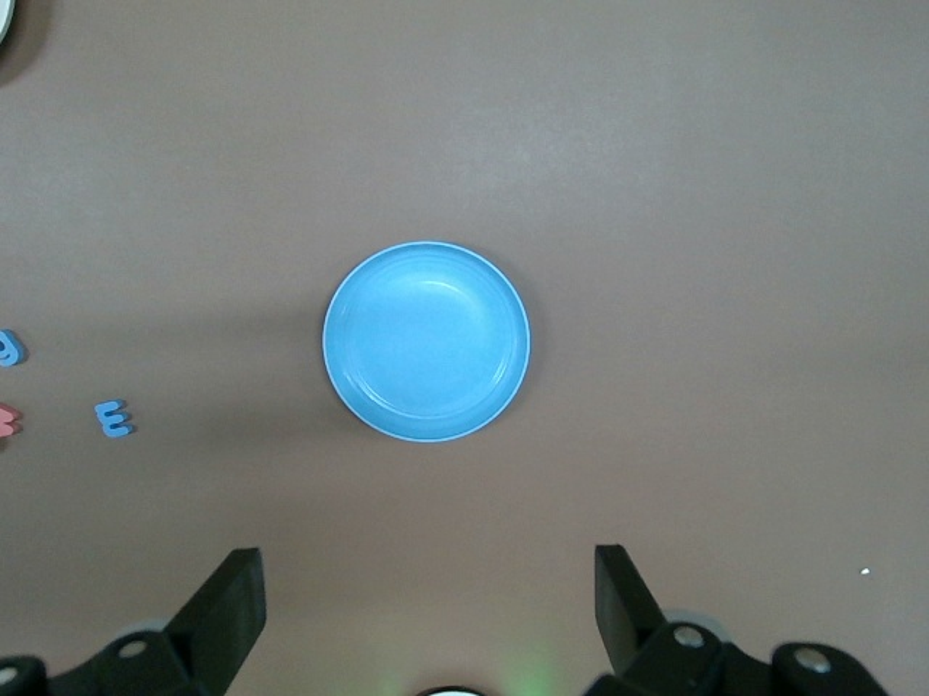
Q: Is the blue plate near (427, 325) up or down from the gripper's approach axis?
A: Up
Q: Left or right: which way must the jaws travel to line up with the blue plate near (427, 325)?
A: Left
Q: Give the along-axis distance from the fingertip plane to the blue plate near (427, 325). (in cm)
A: 39.5 centimetres
